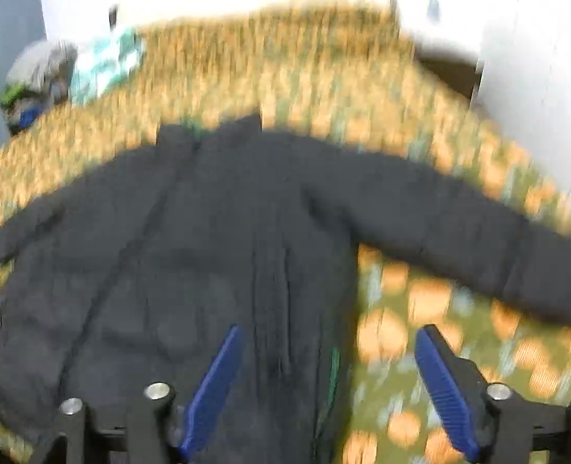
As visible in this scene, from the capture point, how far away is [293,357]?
23.8cm

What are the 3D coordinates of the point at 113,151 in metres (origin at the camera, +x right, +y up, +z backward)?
(-0.427, 0.195, -0.690)

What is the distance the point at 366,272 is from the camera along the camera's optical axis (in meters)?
0.35

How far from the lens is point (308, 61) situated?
113.0 cm

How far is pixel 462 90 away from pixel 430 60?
244 millimetres

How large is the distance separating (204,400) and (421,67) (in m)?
1.64

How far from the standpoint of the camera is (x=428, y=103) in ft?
2.30

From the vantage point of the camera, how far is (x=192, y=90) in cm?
102.7

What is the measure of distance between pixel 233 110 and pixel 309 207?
0.52 metres

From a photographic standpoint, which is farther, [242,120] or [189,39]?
[189,39]

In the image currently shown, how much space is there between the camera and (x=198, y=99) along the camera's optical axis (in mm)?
936

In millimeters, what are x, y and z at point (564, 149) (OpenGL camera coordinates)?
(1176, 373, -954)

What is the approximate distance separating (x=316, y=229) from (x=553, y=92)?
1442mm

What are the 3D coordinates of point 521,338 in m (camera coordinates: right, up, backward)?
(0.233, -0.107, -0.244)

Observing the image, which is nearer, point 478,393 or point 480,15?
point 478,393

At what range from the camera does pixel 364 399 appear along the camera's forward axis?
0.790 feet

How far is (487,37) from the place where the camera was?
4.717 ft

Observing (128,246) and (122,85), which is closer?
(128,246)

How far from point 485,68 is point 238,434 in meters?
2.22

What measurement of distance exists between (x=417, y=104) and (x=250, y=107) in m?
0.42

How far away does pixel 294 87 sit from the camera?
34.92 inches

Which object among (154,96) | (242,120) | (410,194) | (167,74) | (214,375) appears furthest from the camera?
(167,74)

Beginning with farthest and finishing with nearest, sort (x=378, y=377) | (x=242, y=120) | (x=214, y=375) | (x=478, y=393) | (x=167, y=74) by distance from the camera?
(x=167, y=74) → (x=242, y=120) → (x=378, y=377) → (x=214, y=375) → (x=478, y=393)
